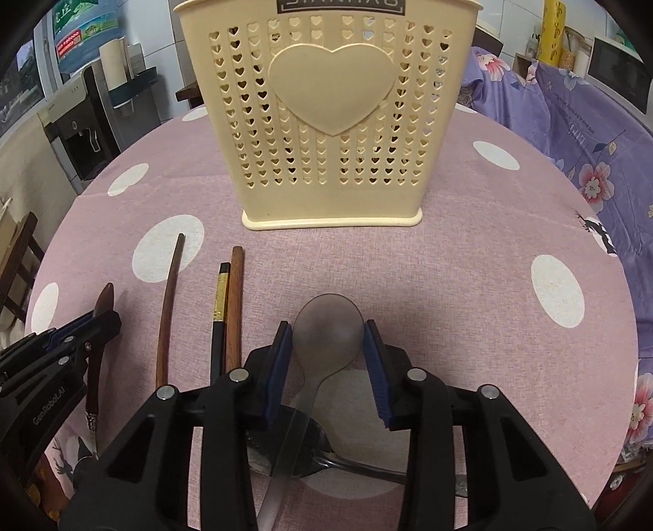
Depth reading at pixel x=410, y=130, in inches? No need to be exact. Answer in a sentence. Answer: Seen from the camera, pixel x=410, y=130 lies at a depth of 5 inches.
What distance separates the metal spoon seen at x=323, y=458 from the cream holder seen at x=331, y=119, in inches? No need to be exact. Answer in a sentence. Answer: Measured point to point, the metal spoon seen at x=323, y=458 and the cream holder seen at x=331, y=119 are 6 inches apart.
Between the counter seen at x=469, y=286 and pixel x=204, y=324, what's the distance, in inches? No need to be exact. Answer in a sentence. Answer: The direct distance between the counter seen at x=469, y=286 and pixel x=204, y=324 works out to 7 inches.
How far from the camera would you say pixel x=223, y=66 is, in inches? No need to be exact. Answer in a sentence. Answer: Looking through the camera, pixel x=223, y=66 is about 3 inches away.
